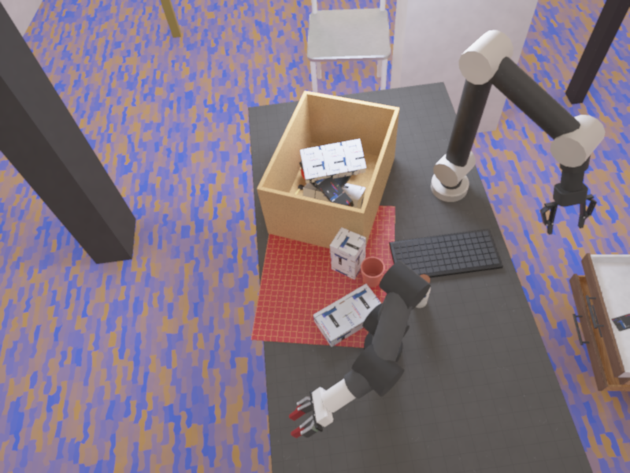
How far is the spot at (437, 264) from the cup @ (372, 270)? (in meters) It's about 0.19 m.
Could you tell me how far apart the keyboard @ (448, 253) and the box @ (346, 314) really are? (in meters) Roughly 0.36 m in a straight line.
Which is farther from the spot the photo was taken from, the box @ (346, 314) or the spot at (222, 318)? The spot at (222, 318) is the more distant one.
Let me know the depth of the keyboard @ (448, 253). (in meters) It's roughly 1.48 m from the lens.
i need the depth for the spot at (294, 157)
(in meters) Maybe 1.62 m.
